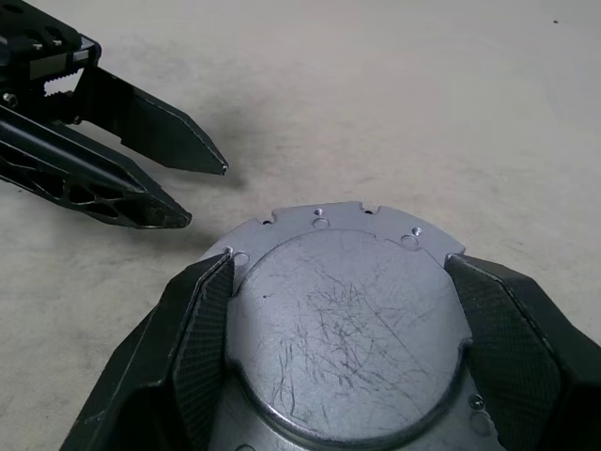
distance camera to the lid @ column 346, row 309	9.2 cm
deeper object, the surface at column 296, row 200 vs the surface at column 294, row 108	the surface at column 294, row 108
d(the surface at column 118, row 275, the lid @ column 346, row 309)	9.0 cm
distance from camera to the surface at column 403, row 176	18.1 cm
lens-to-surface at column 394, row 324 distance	8.9 cm
